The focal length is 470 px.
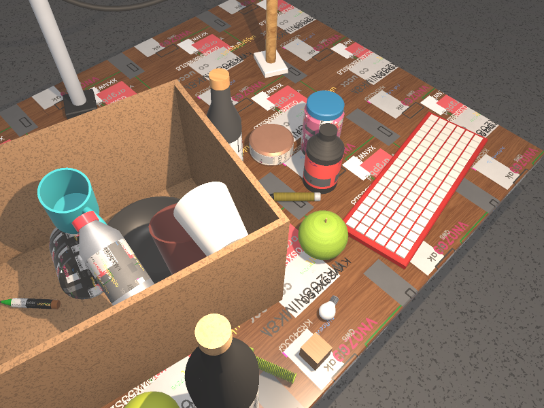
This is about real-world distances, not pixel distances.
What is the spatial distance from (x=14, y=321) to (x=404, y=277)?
23.72 inches

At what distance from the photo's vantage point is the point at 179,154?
80.0 cm

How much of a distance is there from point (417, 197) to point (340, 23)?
1.694 metres

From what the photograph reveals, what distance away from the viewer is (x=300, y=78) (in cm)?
104.1

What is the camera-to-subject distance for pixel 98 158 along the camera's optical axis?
2.321 feet

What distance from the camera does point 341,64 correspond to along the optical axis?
107.4 cm

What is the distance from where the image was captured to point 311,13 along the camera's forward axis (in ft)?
7.634

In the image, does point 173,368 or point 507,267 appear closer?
point 173,368

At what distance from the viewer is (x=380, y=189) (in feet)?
2.752

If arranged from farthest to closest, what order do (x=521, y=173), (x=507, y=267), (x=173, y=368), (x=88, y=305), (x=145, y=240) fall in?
(x=507, y=267)
(x=521, y=173)
(x=145, y=240)
(x=88, y=305)
(x=173, y=368)

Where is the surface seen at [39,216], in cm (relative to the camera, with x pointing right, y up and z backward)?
(-36.1, -1.9, -72.2)

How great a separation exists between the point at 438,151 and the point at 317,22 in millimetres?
493

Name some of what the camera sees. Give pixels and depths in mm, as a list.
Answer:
- cup (210, 217): 559 mm
- block (315, 351): 648 mm
- keyboard (413, 189): 840 mm
- bottle (222, 368): 419 mm

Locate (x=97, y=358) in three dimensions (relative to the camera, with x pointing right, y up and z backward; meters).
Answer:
(-0.196, -0.173, -0.523)

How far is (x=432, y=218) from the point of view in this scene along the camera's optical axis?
31.78 inches

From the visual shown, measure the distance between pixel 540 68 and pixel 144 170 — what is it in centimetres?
202.9

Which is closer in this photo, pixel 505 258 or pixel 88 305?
pixel 88 305

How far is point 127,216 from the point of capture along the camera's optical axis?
771 millimetres
